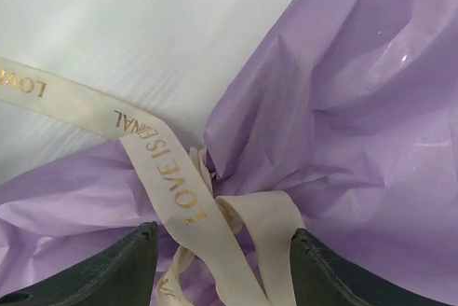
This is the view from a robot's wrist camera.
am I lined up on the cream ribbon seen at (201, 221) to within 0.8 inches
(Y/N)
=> Y
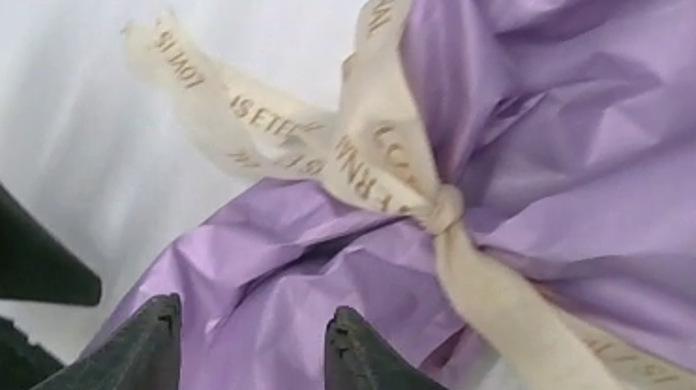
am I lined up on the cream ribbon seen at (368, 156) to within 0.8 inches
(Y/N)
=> N
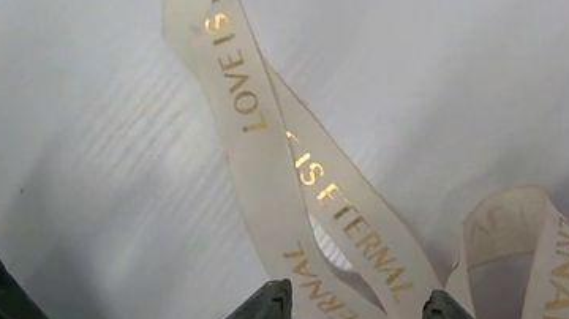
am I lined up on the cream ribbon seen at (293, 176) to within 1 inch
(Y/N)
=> N
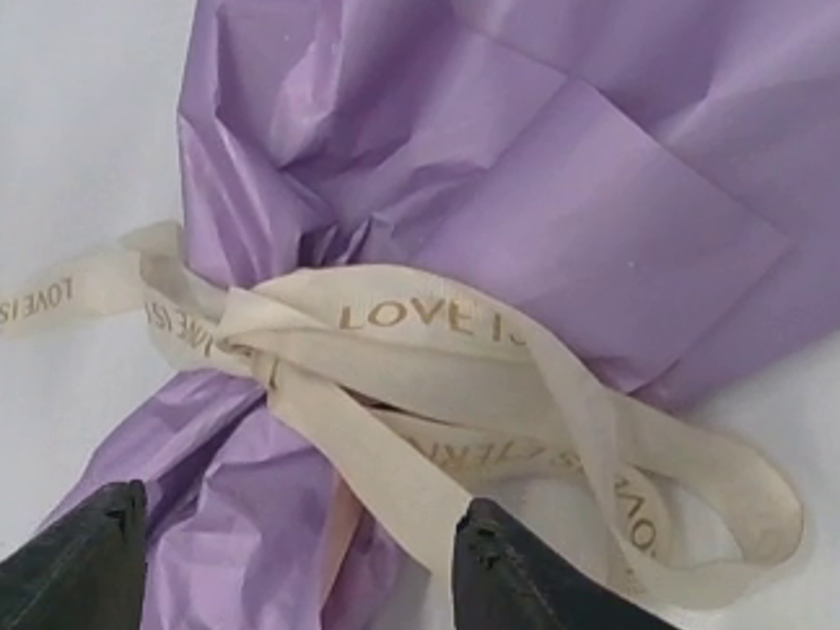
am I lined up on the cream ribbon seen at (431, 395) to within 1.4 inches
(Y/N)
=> N
